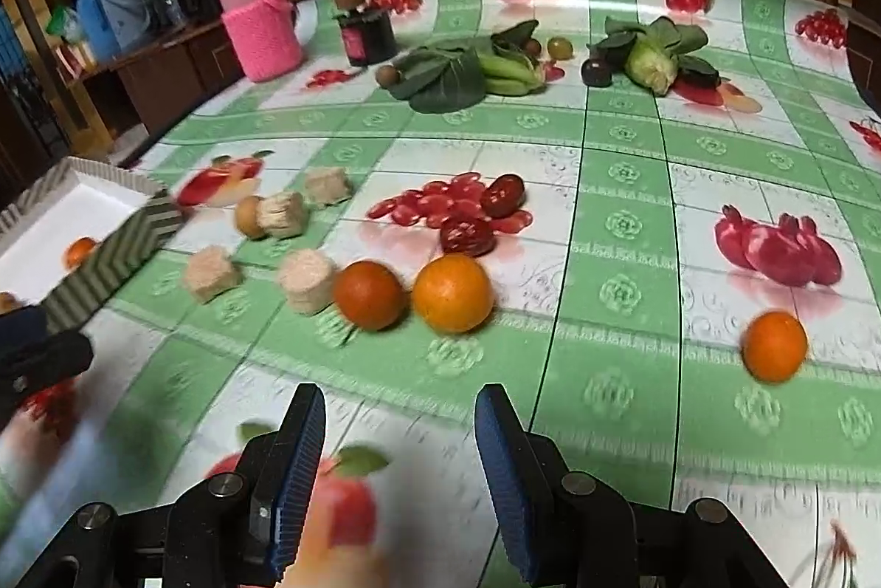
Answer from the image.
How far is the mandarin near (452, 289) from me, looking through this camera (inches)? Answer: 7.1in
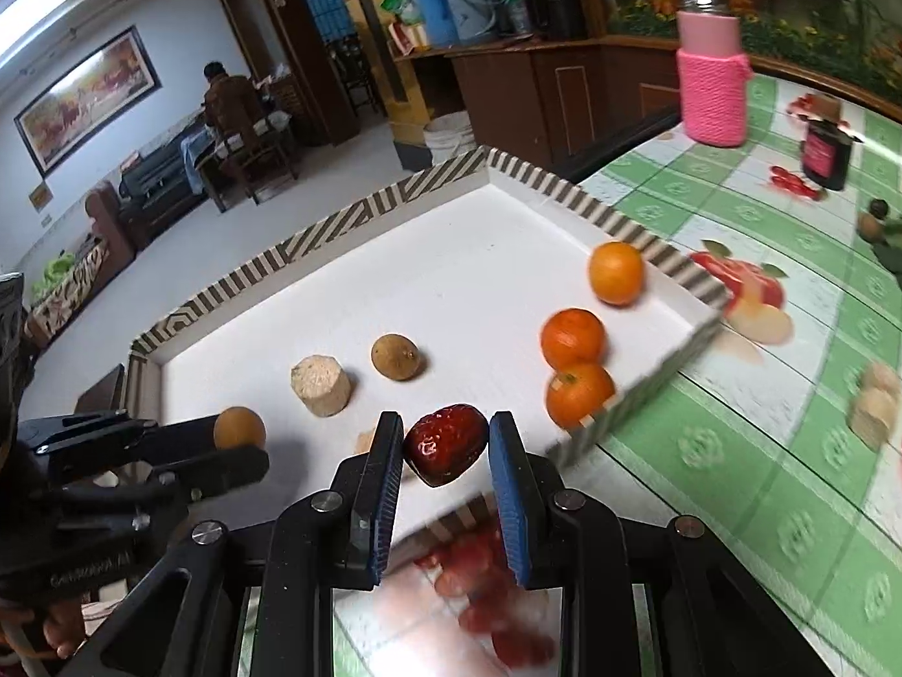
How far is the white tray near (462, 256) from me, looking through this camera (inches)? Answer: 10.7in
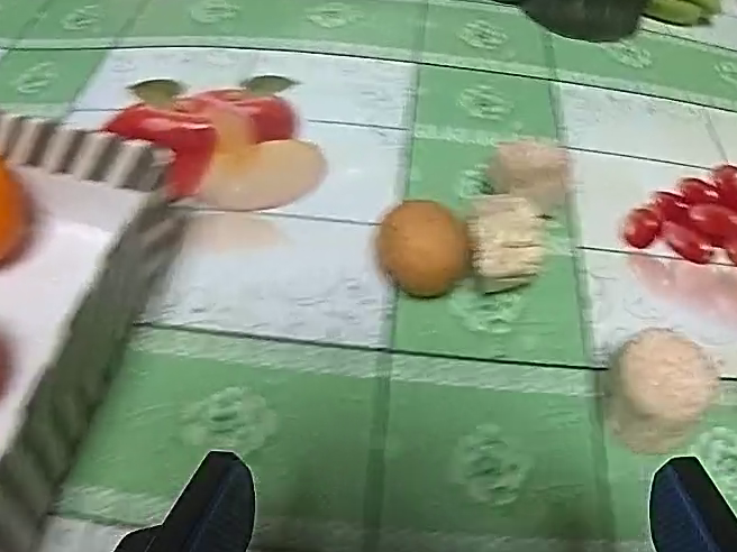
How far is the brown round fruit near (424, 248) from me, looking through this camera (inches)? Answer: 7.4in
